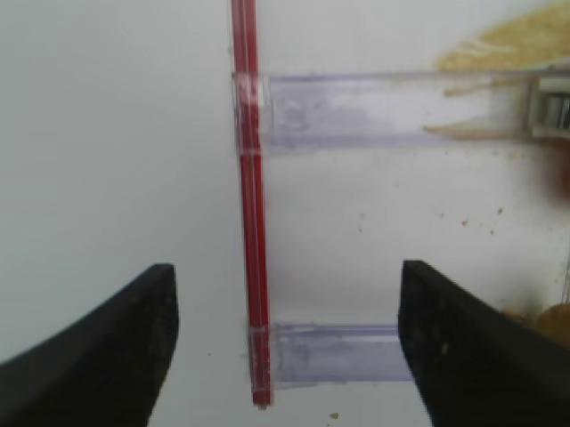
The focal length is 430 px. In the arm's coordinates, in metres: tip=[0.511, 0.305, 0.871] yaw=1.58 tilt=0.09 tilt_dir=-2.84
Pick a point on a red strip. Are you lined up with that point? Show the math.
Red strip: at (251, 223)
Going straight down, the gripper lands at: (290, 190)
Gap right in the picture: about -0.020 m
Gap up in the picture: about -0.018 m
Picture right, in the arm's axes = (cos(yaw), sin(yaw)) = (cos(1.58), sin(1.58)) = (-0.009, 1.000)
Picture up, in the arm's axes = (-sin(yaw), cos(yaw)) = (-1.000, -0.009)
Move = gap right * picture right + gap up * picture up = -0.020 * (-0.009, 1.000) + (-0.018) * (-1.000, -0.009) = (0.018, -0.020) m
New position = tip + move = (0.511, 0.305) + (0.018, -0.020) = (0.529, 0.285) m
Distance to move = sqrt(0.018^2 + (-0.020)^2) = 0.027 m
Lined up (within 0.02 m)? 0.027 >= 0.02, so no
